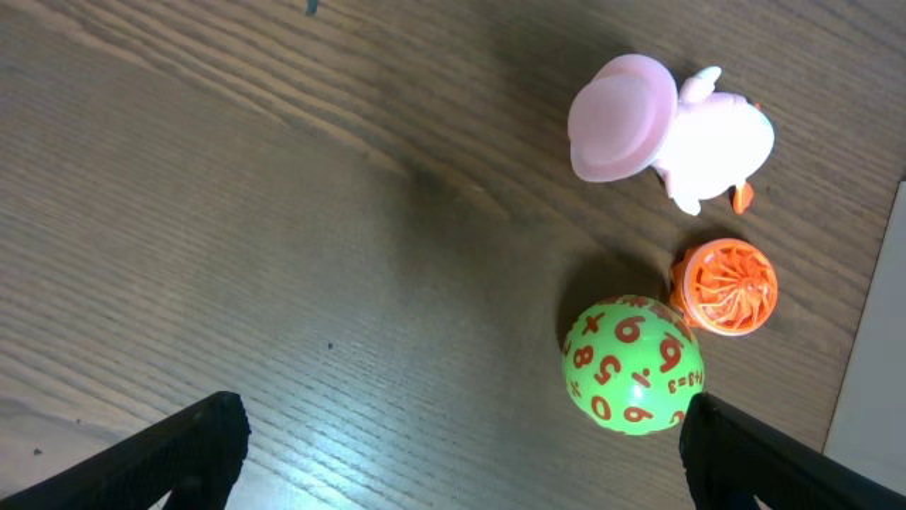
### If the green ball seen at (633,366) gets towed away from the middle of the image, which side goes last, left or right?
left

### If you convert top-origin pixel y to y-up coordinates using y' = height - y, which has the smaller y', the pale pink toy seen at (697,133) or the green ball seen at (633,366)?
the green ball

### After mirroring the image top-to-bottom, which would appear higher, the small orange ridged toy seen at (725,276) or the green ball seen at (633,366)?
the green ball

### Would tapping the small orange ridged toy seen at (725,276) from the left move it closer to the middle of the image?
no

